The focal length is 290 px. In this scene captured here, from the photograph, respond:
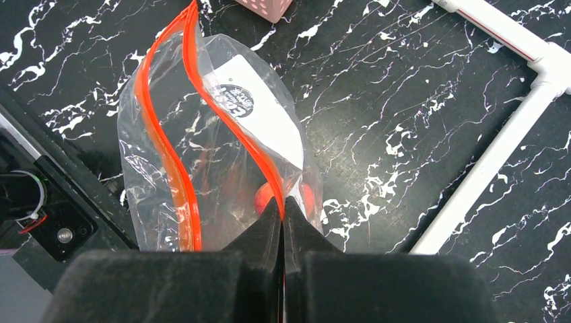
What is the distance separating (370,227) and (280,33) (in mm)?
285

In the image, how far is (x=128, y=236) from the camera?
40.1 centimetres

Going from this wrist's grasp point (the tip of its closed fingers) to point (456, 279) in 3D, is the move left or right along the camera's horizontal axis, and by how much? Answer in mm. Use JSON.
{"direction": "right", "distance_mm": 27}

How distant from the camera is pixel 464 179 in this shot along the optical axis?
14.81 inches

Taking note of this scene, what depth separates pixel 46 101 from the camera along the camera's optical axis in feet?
1.299

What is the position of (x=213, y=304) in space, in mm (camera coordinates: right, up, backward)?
(-8, -15, -31)

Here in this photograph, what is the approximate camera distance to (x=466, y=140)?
387 mm

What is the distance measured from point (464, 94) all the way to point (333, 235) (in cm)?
25.7

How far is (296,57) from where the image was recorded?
39.0 cm

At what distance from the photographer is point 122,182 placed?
0.395 meters

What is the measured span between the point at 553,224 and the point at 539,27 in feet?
0.862

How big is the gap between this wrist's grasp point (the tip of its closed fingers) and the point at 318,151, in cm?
24.9

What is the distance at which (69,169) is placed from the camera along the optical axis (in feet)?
1.302

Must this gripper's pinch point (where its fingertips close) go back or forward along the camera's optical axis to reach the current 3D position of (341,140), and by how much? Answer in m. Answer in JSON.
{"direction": "forward", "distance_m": 0.240}

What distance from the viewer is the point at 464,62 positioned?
386mm

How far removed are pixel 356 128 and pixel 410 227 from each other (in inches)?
5.96

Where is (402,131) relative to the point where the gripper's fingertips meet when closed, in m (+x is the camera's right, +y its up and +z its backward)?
(0.164, 0.062, -0.239)

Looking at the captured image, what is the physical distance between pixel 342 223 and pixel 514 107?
0.277 metres

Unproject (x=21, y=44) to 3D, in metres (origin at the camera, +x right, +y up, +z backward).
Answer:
(-0.362, 0.165, -0.396)

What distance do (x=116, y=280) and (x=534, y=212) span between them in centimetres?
50.2

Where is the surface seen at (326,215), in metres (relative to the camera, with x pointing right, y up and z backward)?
(0.055, -0.068, -0.390)

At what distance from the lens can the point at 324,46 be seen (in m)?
0.389

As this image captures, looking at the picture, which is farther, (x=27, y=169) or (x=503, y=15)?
(x=27, y=169)

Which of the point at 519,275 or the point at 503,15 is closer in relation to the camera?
the point at 503,15
